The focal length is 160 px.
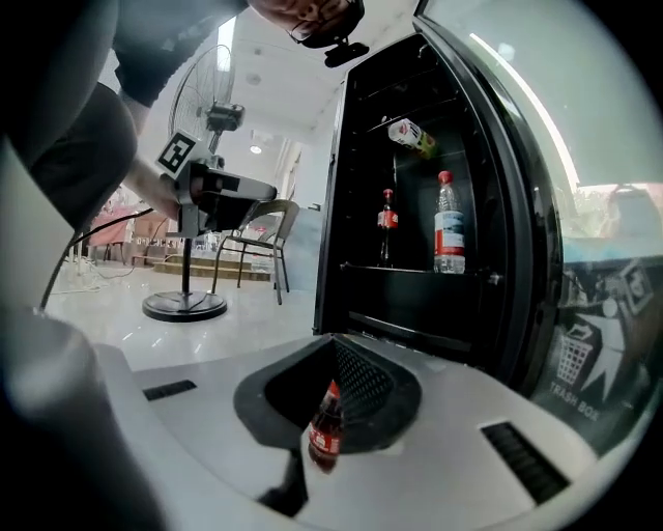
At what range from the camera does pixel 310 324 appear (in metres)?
0.694

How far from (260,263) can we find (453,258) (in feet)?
7.260

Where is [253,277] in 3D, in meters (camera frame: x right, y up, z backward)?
(-1.053, -0.207, -1.862)

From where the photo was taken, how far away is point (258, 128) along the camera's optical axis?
7.760ft

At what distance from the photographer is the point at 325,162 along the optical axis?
217.1cm

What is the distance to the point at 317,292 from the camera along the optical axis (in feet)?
1.253

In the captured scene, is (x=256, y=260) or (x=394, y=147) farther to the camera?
(x=256, y=260)

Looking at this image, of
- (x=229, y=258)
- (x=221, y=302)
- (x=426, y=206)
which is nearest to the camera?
(x=426, y=206)

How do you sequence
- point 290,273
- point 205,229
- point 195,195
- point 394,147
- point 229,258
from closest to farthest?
point 195,195 < point 205,229 < point 394,147 < point 290,273 < point 229,258

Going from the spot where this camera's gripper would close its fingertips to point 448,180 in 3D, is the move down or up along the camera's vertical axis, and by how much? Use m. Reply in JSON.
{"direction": "up", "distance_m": 0.242}

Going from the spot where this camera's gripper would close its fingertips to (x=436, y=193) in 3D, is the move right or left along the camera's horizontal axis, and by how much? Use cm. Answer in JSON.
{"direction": "right", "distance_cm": 36.7}

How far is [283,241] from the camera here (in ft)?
3.841

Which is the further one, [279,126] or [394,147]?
[279,126]

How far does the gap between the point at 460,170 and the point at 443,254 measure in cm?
37.0

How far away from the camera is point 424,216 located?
1.638 ft

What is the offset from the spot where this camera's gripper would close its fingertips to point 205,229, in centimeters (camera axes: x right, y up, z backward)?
(-20.0, 10.4, -9.8)

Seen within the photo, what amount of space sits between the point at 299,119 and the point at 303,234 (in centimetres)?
287.7

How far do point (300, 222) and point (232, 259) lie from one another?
1.312 m

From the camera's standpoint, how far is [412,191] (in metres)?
0.531

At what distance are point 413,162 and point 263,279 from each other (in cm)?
198.0

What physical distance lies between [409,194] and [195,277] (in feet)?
7.160

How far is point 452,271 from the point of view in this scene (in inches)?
11.02

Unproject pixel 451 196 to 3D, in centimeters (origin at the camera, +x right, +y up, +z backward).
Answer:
(26.2, 14.6, -28.7)

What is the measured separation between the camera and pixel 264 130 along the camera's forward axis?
243.4cm

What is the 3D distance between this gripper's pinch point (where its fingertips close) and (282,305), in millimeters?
929

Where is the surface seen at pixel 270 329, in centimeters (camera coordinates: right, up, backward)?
(-26.2, -27.8, -57.9)
